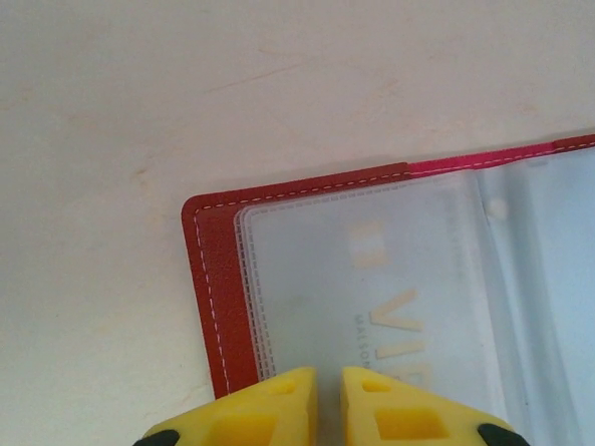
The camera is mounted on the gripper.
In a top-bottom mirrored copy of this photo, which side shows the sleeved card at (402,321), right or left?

Right.

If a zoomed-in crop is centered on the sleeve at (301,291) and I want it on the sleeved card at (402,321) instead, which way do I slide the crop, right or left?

Right.

